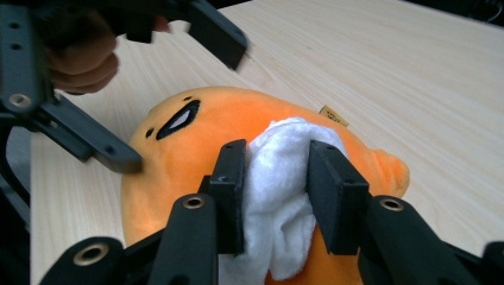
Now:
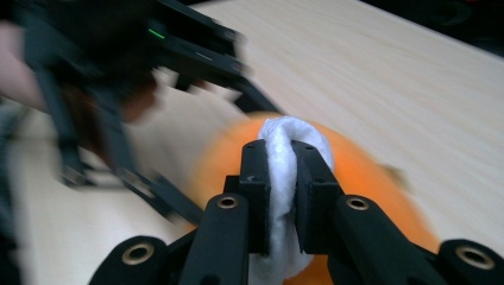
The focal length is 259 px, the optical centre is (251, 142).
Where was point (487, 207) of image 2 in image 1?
out of view
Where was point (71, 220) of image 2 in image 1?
[95, 222]
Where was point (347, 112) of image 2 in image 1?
[392, 110]
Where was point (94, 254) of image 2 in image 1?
hidden
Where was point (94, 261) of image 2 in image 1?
hidden
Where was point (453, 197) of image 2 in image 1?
out of view
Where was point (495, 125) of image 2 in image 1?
out of view
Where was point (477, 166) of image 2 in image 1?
out of view
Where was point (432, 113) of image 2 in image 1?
[499, 108]
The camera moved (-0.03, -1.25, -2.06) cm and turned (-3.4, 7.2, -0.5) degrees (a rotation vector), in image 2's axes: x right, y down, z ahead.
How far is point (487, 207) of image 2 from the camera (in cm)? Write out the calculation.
Same point in image 1: out of view, so can't triangulate
Estimated depth ≈ 21.8 cm
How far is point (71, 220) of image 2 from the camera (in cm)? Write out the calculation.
Same point in image 1: (95, 222)
Lens distortion: small
With the camera's turn undone = (95, 222) rotated by (3.4, -7.2, 0.5) degrees = (49, 210)
Disparity in x = 49 - 71 = -22 px
Pixels from centre = 49 - 251 = -202 px
Depth = (focal length · move right - pixels from centre · move ahead) / disparity = (259 · (-0.03) - (-202) · (-2.06)) / (-22) = (-7.77 - 416.12) / (-22) = -423.89 / (-22) = 19.3 cm
